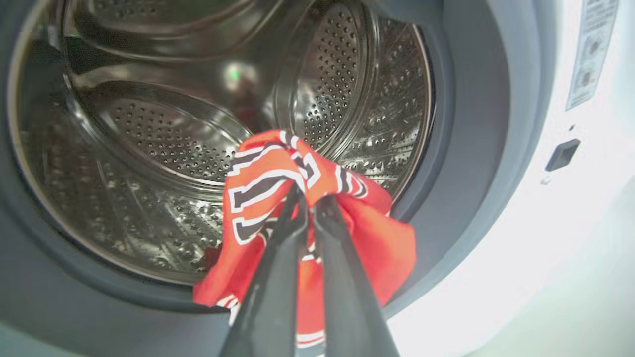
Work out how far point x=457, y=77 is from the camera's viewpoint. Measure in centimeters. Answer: 17.7 cm
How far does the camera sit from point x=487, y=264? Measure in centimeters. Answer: 21.9 cm
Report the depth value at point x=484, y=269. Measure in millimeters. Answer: 224 mm
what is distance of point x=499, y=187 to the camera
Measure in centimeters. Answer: 17.1 cm
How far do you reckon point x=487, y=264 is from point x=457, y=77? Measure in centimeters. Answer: 16.8 cm
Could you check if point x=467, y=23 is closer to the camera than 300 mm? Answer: yes
